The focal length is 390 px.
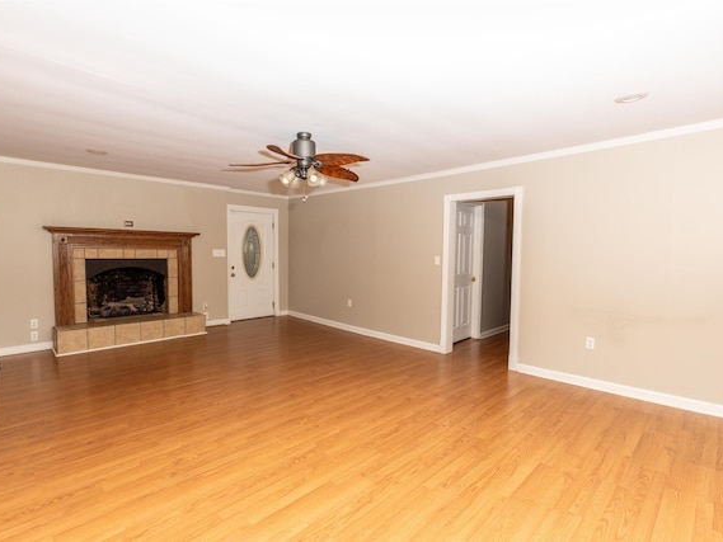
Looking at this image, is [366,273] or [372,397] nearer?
[372,397]

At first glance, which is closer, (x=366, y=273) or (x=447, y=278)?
(x=447, y=278)

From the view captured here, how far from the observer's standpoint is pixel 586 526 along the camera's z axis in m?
2.04

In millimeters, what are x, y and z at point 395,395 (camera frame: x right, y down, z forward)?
(325, 1193, 3743)

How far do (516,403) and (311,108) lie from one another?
3102mm

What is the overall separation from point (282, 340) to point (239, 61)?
166 inches

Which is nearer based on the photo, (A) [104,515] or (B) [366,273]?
(A) [104,515]

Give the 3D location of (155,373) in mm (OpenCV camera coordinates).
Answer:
(-2249, 1123, 4176)

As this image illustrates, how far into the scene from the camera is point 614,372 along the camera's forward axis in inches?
153

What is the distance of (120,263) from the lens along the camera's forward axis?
18.2 feet

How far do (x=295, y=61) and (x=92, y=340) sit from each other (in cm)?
466

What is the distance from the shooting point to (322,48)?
2.05 m

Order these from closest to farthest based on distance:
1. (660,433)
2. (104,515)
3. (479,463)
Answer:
(104,515), (479,463), (660,433)

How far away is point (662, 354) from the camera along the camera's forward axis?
362 cm

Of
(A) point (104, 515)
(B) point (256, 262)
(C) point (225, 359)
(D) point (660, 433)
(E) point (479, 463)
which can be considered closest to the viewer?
(A) point (104, 515)

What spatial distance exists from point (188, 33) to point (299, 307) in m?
5.96

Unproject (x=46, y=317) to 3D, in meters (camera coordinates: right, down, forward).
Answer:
(-4.16, 0.62, 5.01)

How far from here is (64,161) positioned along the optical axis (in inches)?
189

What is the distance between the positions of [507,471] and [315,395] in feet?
5.94

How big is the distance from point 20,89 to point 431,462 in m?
3.73

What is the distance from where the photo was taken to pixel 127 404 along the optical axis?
133 inches

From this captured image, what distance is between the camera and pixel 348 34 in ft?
6.35

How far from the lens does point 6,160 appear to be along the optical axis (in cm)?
463
